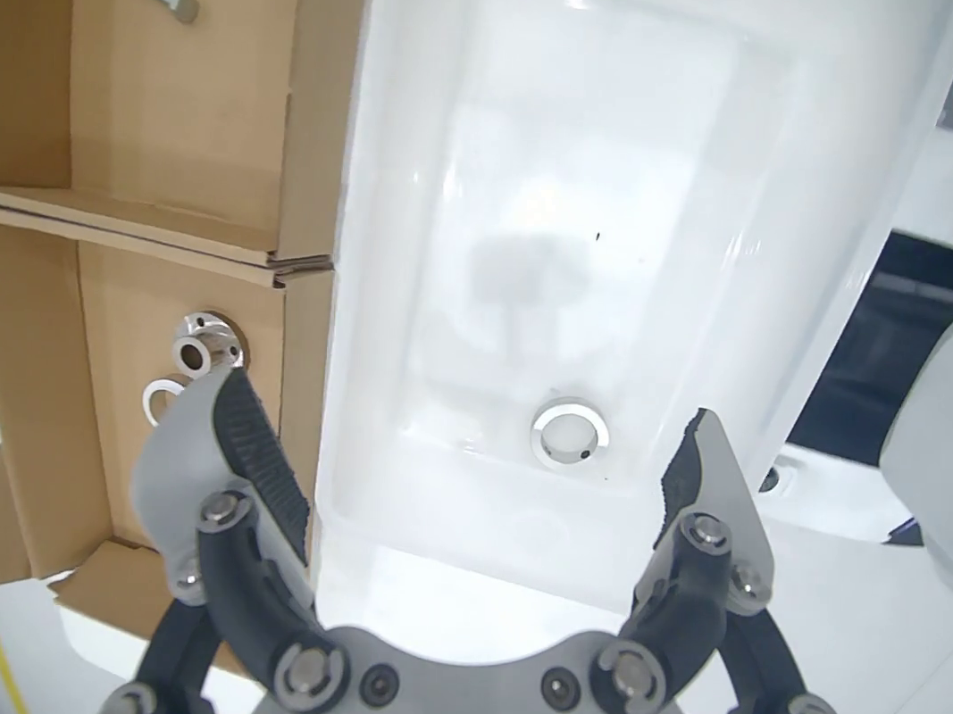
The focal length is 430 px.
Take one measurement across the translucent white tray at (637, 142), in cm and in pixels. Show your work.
Actual size: about 30.5 cm
Opposite edges: (347, 205), (866, 275)
Size in the image = sqrt((866 - 347)^2 + (275 - 205)^2) = 524 px
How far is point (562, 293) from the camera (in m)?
0.26
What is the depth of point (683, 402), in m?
0.27
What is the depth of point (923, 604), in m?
0.93
